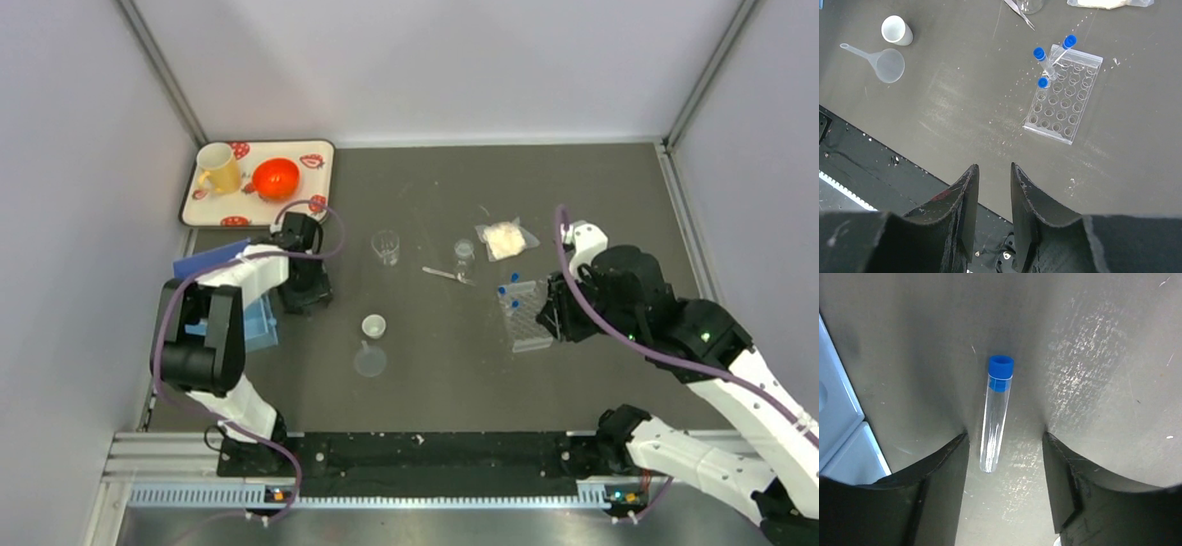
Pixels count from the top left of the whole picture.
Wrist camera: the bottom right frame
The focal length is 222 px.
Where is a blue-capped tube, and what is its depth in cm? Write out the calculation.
Pixel: (996, 410)
Endpoints: (984, 412), (1005, 415)
Span in pixels = sqrt((1005 - 984)**2 + (415 - 412)**2) = 21 px
Physical span ~ 1.3 cm
Distance from the camera = focal length * physical span / span in pixels = 222 * 1.3 / 21 = 13.7 cm
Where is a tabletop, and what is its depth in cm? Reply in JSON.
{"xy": [1103, 358], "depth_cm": 12.0}
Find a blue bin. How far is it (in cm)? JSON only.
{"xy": [839, 438], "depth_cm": 11.9}
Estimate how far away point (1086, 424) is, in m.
0.145
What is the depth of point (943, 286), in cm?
10.1
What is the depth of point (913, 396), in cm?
13.3
